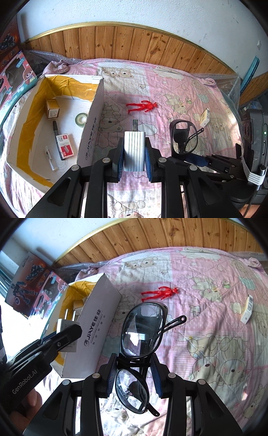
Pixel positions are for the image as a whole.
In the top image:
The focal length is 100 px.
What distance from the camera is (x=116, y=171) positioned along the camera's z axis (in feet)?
0.228

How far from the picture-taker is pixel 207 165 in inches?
4.94

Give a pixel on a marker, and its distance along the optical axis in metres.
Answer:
(57,132), 0.255 metres

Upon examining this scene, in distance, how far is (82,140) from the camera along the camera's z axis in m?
0.163

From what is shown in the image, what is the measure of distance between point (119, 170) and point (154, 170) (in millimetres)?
28

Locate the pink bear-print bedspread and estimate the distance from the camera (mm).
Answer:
(175, 93), 470 mm

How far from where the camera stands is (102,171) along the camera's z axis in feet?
0.210

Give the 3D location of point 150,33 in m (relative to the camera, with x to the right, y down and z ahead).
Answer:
(0.081, -0.394, 0.390)

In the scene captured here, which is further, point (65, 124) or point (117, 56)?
point (117, 56)

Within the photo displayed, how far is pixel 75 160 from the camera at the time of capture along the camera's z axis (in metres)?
0.238

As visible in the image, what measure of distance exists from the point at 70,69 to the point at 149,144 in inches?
22.07

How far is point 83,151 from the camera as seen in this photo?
172 millimetres

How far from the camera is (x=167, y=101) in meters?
0.428

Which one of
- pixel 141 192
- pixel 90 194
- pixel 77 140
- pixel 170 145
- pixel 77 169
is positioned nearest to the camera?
pixel 90 194

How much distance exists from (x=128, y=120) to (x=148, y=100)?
12.4 centimetres

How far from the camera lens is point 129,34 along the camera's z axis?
0.391 meters

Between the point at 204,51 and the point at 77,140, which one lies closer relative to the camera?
the point at 77,140

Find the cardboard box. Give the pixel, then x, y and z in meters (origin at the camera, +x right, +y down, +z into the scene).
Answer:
(91, 132), at (-0.098, 0.043, 0.220)

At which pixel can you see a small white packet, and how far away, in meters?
[205, 117], 0.366 meters

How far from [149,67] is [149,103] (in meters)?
0.277

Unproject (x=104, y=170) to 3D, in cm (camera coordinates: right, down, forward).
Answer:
(-2.3, 4.3, 6.7)

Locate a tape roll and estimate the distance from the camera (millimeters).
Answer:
(81, 118), 307 millimeters

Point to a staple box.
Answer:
(65, 145)
